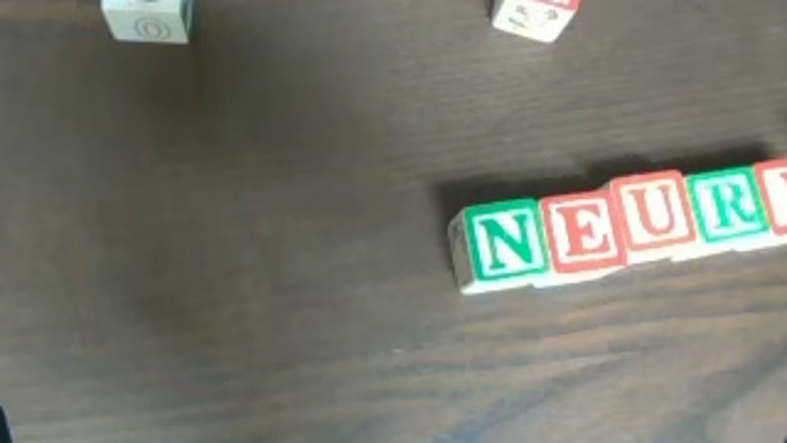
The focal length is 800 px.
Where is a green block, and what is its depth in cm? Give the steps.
Pixel: (726, 205)
Endpoints: (720, 169), (735, 239)
Apparent size = √((735 − 720)² + (239 − 169)²) = 72 px
True size ≈ 2.8 cm
Depth = focal length × true size / apparent size = 800 × 2.8 / 72 = 31.1 cm
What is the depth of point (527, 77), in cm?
35.0
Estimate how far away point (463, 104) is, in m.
0.34
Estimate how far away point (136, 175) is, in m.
0.32
